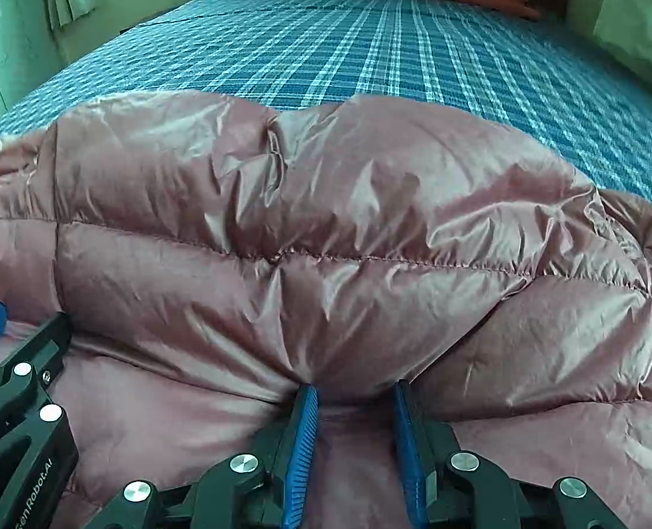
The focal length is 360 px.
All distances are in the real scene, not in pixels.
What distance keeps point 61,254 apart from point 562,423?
0.656 feet

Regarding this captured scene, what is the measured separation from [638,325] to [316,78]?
367 mm

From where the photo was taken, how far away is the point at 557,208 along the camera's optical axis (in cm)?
13.2

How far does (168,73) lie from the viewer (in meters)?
0.417

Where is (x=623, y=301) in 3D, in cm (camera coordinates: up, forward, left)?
(-1.1, 11.1, -12.0)

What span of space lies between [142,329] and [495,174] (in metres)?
0.144

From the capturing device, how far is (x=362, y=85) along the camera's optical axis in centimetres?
34.3

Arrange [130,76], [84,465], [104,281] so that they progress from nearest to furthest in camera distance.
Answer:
1. [84,465]
2. [104,281]
3. [130,76]

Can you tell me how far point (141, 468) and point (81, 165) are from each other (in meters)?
0.125

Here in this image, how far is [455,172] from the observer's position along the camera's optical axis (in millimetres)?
125

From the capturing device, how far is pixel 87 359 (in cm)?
11.6

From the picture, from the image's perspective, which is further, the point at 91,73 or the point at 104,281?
the point at 91,73

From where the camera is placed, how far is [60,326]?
0.115 metres

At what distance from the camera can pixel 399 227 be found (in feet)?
0.386

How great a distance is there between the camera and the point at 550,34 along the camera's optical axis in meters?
0.779

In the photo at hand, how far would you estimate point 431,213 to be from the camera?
118 mm

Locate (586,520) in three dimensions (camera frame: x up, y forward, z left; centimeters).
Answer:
(-4.7, 4.2, -4.9)

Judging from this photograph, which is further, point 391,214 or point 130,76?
point 130,76

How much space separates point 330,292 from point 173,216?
0.066 m

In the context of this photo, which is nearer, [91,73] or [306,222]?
[306,222]

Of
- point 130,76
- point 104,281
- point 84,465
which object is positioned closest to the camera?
point 84,465

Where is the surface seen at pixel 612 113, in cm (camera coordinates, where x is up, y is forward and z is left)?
(24.4, 38.2, -41.1)

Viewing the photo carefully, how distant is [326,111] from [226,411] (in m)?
0.130
